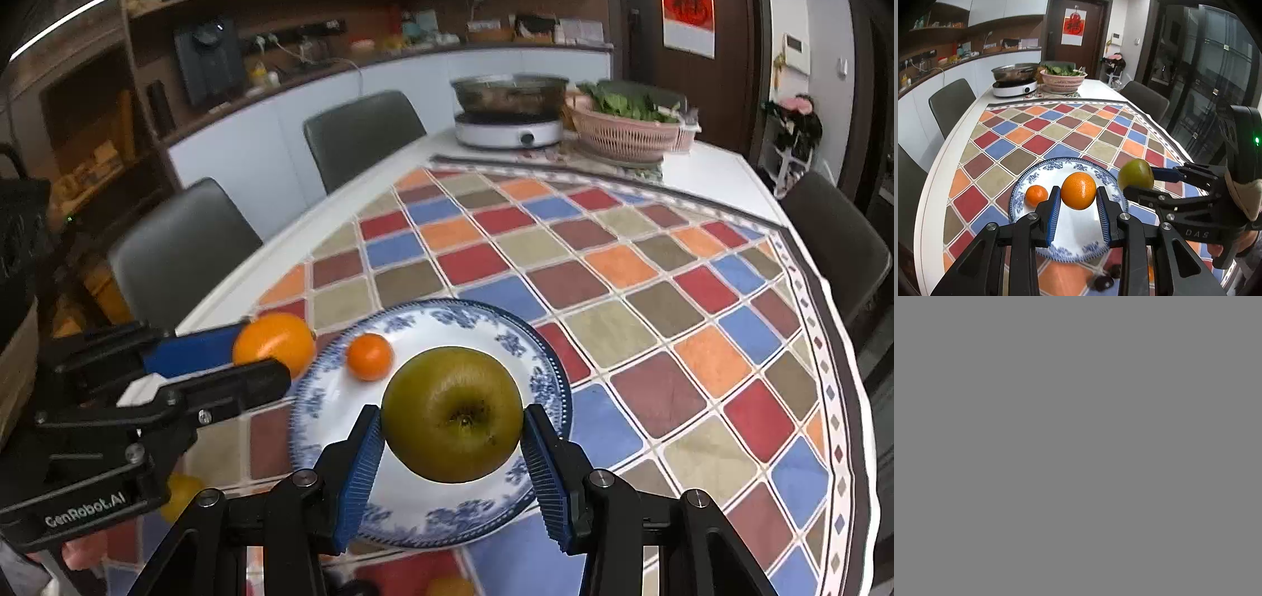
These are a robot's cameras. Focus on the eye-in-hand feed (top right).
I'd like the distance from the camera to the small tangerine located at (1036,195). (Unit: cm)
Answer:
21.6 centimetres
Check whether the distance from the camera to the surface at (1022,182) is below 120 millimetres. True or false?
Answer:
false
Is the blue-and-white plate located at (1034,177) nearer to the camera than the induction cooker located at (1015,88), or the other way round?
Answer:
the blue-and-white plate
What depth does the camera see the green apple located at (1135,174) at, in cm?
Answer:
14.0 centimetres
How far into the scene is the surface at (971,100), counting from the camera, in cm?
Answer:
63.5 centimetres
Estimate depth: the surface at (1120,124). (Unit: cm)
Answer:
49.7 centimetres
